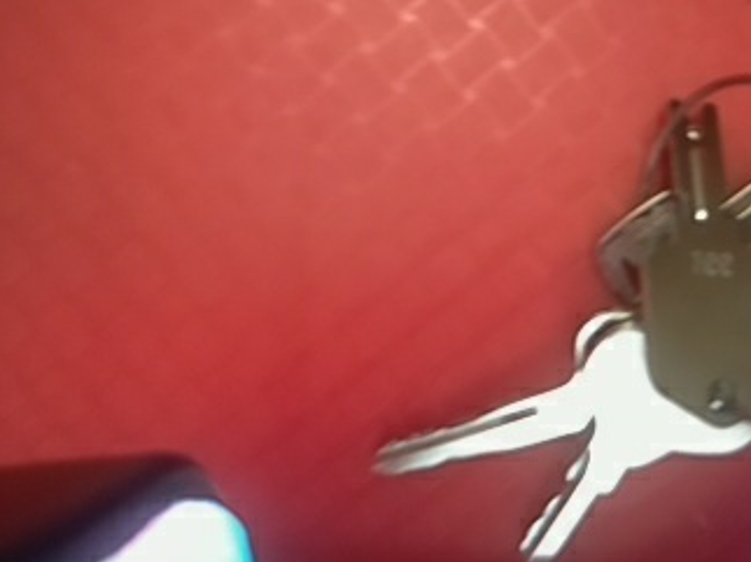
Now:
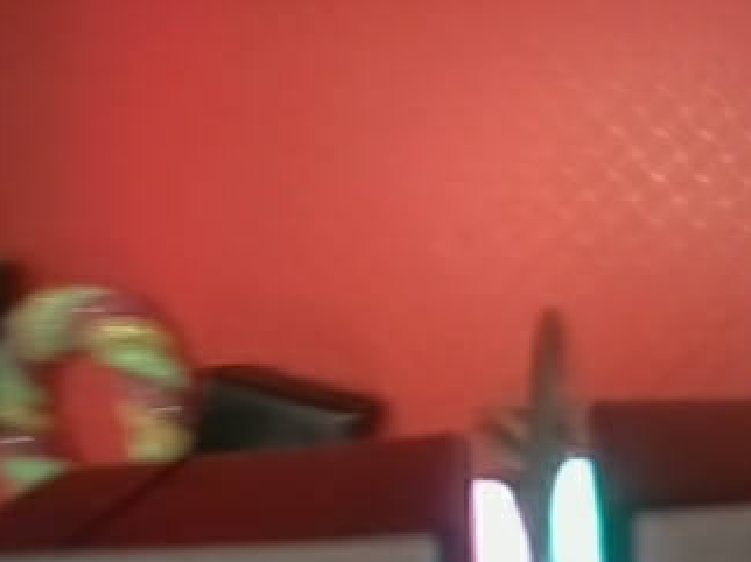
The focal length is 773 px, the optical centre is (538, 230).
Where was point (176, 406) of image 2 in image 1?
out of view
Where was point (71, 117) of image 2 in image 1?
out of view
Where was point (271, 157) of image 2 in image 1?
out of view
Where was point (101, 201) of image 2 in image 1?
out of view
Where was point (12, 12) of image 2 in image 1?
out of view
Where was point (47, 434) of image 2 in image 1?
out of view
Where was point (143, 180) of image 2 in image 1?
out of view
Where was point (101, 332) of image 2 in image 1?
out of view
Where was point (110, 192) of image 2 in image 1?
out of view
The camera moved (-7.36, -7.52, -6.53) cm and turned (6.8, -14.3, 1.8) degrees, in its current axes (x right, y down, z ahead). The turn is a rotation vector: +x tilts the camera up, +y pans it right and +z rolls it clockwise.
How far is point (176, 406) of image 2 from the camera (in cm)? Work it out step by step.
In image 1: out of view, so can't triangulate
Depth ≈ 22.4 cm
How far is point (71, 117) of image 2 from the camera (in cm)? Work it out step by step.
In image 1: out of view, so can't triangulate
Depth ≈ 24.1 cm
